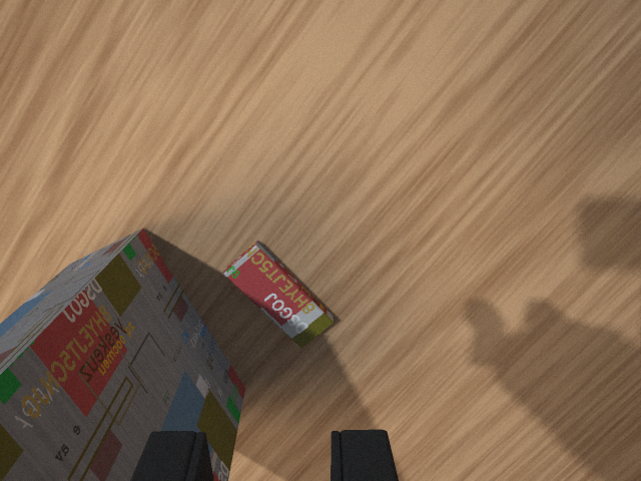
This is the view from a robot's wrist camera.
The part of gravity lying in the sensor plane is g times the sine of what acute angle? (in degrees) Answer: 20
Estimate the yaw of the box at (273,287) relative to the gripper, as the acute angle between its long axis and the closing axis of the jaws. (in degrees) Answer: 49
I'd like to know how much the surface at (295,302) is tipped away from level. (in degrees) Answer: 0
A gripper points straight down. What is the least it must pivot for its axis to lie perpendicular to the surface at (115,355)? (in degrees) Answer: 90
